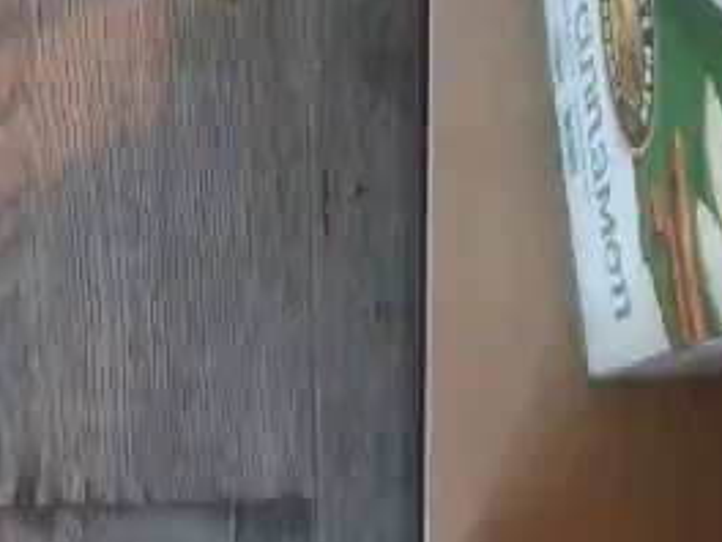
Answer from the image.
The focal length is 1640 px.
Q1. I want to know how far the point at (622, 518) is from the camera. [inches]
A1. 14.4 inches.

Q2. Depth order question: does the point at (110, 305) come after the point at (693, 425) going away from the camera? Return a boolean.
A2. True

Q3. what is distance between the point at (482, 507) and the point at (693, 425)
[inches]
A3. 2.0 inches.

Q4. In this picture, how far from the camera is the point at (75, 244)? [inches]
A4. 18.3 inches.

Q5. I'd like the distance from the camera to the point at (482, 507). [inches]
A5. 14.5 inches.

